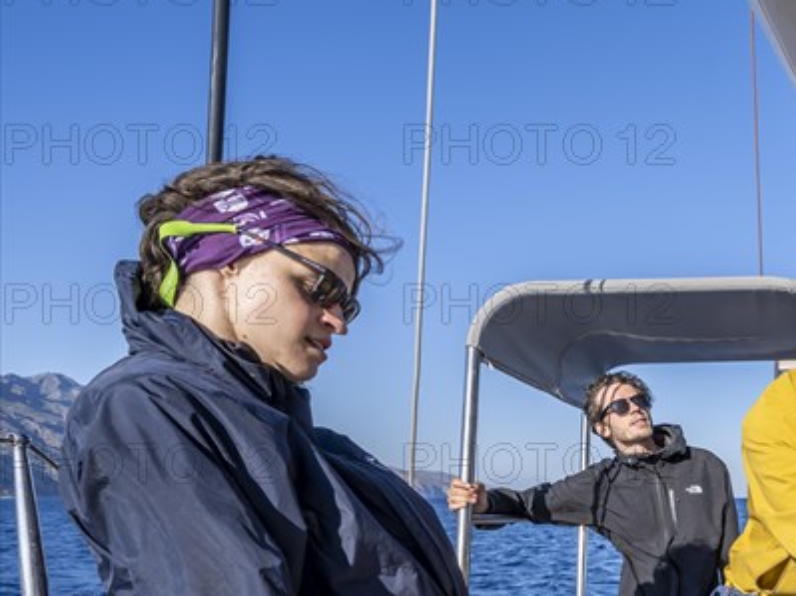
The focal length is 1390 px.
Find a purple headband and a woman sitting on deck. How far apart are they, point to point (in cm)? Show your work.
Purple headband: pixel (244, 218), depth: about 173.5 cm
Woman sitting on deck: pixel (296, 565), depth: about 165.8 cm
Gap across the image: about 43.6 cm
Depth gap = 173.5 - 165.8 = 7.7 cm
Straight-line distance = sqrt(gap across the image^2 + depth gap^2) = sqrt(43.6^2 + 7.7^2) = 44.3 cm
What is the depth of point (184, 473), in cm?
157.7
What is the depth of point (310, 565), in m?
1.701
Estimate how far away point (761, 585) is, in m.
2.381
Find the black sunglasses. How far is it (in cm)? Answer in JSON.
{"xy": [324, 282], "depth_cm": 176.6}
